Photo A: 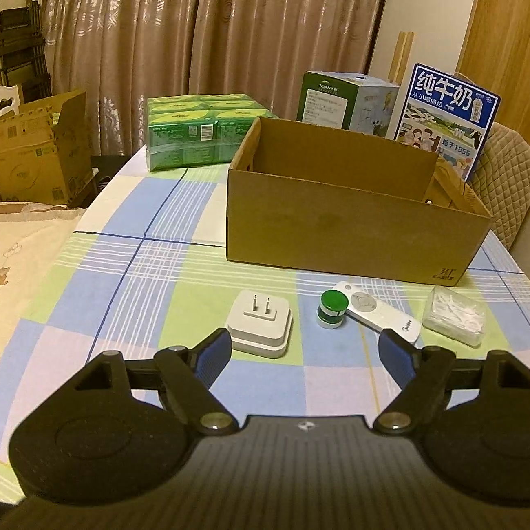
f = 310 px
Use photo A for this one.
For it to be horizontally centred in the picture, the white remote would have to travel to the left.
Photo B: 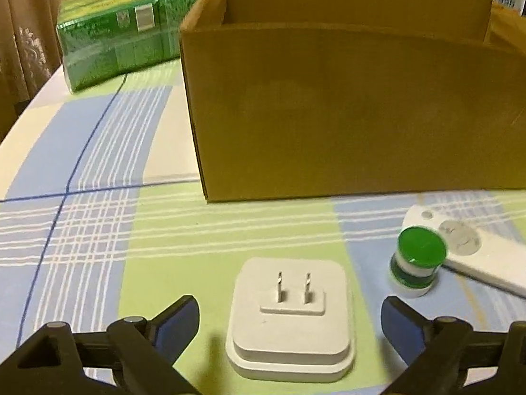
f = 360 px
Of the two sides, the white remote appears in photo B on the right.
